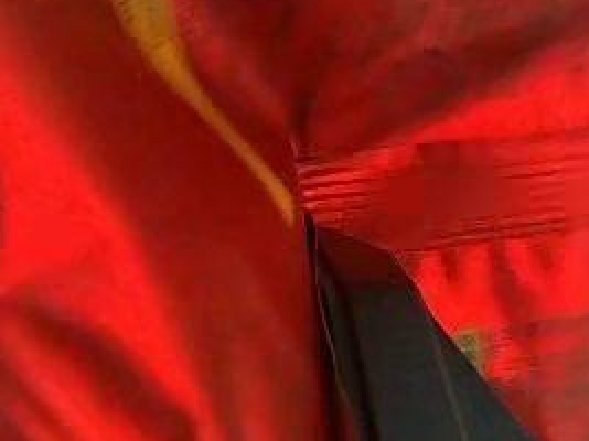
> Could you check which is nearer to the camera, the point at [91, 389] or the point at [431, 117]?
the point at [91, 389]
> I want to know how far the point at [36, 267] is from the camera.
about 7.0 cm
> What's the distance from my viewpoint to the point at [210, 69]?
about 8.2 cm
